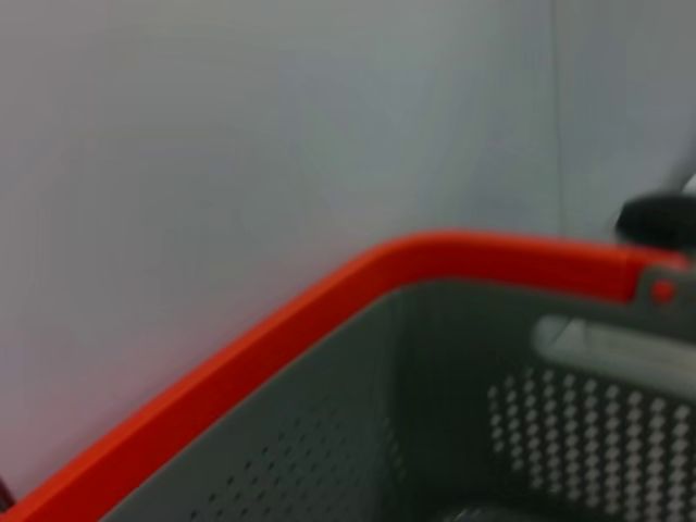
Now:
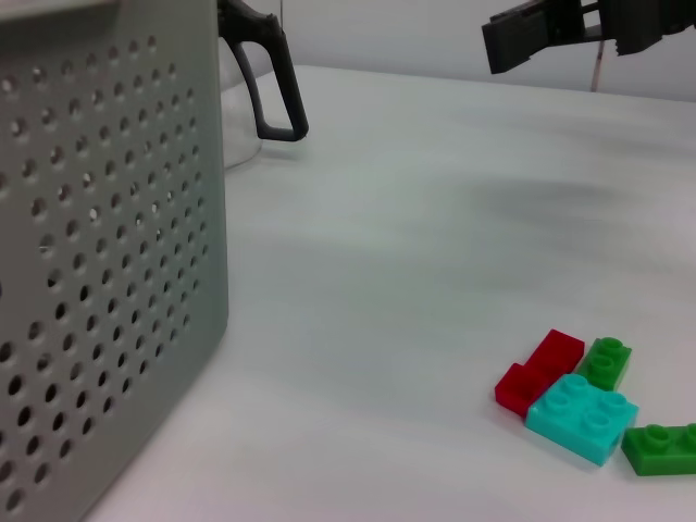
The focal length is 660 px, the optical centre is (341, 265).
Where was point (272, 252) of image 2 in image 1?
out of view
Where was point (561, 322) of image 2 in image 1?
out of view
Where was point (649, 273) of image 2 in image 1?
out of view
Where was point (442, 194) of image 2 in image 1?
out of view
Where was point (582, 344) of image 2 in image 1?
out of view
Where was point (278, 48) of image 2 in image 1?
out of view
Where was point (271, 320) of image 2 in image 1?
out of view
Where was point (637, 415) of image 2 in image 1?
out of view
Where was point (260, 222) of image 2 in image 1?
out of view
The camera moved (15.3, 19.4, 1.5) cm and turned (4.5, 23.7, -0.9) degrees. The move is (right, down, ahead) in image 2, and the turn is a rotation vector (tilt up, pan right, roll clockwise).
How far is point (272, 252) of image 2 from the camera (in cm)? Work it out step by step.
Same point in image 1: out of view, so can't triangulate
Estimated depth ~ 39.2 cm
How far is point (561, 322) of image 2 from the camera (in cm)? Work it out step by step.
Same point in image 1: out of view, so can't triangulate
Estimated depth ~ 33.0 cm
